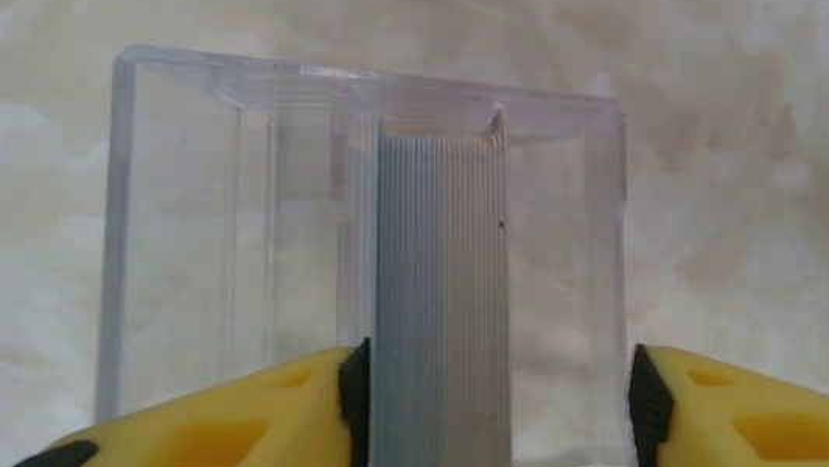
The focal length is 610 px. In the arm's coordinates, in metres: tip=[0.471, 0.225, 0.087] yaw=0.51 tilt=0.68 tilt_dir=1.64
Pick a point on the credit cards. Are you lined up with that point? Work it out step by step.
Credit cards: at (440, 294)
Where the gripper would land if it went straight down: (476, 360)
Error right in the picture ≈ -0.006 m
Error up in the picture ≈ 0.011 m
Picture right, in the arm's axes = (cos(yaw), sin(yaw)) = (cos(0.51), sin(0.51)) = (0.873, 0.488)
Picture up, in the arm's axes = (-sin(yaw), cos(yaw)) = (-0.488, 0.873)
Move = error right × picture right + error up × picture up = -0.006 × (0.873, 0.488) + 0.011 × (-0.488, 0.873) = (-0.011, 0.007) m
Goal = tip + move = (0.471, 0.225) + (-0.011, 0.007) = (0.460, 0.232) m
Length of the move = √((-0.011)² + 0.007²) = 0.013 m
Lined up (within 0.02 m)? 0.013 < 0.02, so yes
